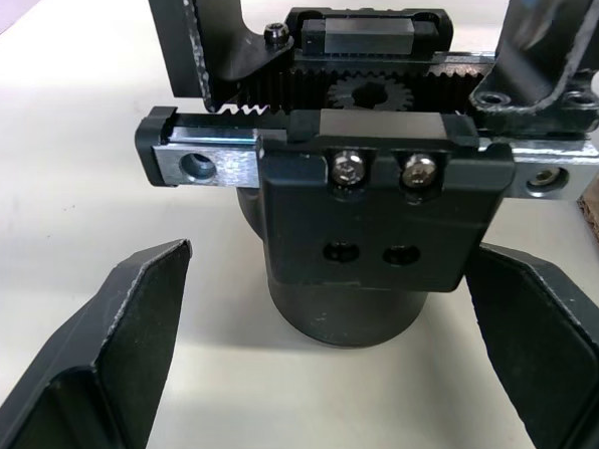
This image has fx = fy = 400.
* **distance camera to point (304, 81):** 8.1 centimetres.
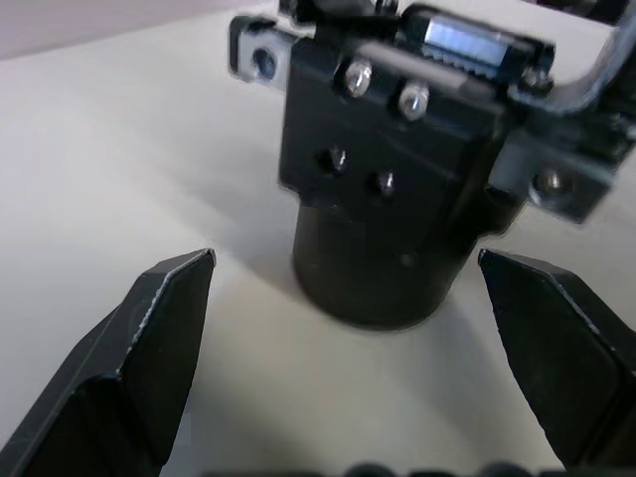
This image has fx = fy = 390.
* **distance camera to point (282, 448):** 7.8 centimetres.
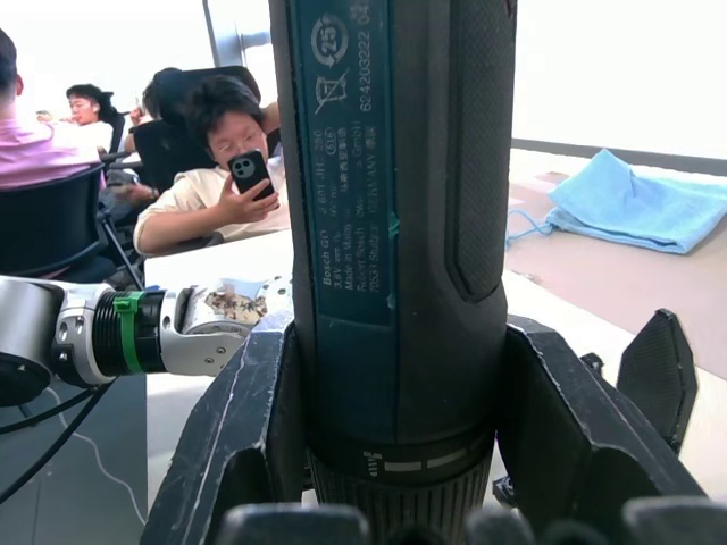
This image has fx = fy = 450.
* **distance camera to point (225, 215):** 95.7 centimetres.
